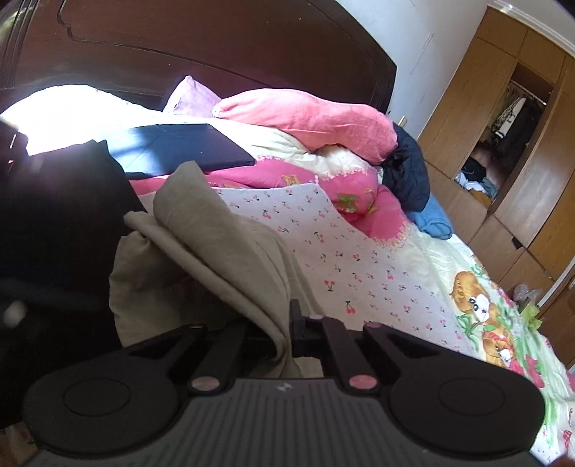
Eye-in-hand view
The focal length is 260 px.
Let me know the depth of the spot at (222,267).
In this image, the depth of the spot at (222,267) is roughly 103 millimeters.
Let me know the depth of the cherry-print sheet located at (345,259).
In this image, the depth of the cherry-print sheet located at (345,259) is roughly 382 millimeters.
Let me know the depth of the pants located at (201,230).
In this image, the depth of the pants located at (201,230) is roughly 109 millimeters.
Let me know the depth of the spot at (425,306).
In this image, the depth of the spot at (425,306) is roughly 376 millimeters.
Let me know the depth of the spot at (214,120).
In this image, the depth of the spot at (214,120) is roughly 513 millimeters.
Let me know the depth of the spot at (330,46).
In this image, the depth of the spot at (330,46) is roughly 745 millimeters.
